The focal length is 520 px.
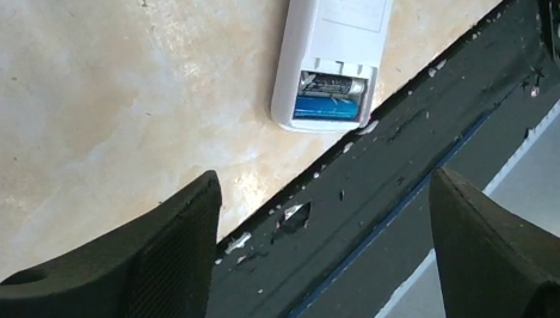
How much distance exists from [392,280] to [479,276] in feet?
0.762

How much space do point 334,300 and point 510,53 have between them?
0.211m

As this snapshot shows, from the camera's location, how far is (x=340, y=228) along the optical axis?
0.287 metres

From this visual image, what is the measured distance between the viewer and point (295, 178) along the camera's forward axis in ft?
0.853

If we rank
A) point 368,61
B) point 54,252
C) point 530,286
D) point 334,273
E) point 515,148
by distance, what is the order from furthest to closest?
point 515,148 > point 334,273 > point 368,61 > point 54,252 > point 530,286

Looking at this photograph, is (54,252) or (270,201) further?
(270,201)

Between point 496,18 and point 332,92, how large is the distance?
16.4cm

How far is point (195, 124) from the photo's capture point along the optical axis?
214mm

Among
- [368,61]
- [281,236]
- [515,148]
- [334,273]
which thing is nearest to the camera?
[368,61]

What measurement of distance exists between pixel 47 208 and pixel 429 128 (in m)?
0.216

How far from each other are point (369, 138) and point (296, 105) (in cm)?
7.2

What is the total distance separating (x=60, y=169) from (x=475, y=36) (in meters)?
0.255

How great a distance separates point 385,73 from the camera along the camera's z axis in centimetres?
27.6

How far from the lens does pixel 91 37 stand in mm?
178

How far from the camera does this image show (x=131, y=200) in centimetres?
20.6

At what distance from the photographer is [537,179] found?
1.402ft

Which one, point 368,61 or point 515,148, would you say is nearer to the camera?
point 368,61

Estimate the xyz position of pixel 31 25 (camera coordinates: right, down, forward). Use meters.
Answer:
(-0.078, -0.042, 0.166)

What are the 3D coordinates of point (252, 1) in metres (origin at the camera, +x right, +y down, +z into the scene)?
(-0.011, -0.065, 0.212)

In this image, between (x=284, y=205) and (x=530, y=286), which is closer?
(x=530, y=286)

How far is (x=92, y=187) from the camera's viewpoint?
19.5 centimetres

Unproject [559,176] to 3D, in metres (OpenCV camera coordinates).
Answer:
(0.257, 0.016, 0.453)

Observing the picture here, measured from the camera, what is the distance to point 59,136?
0.599ft
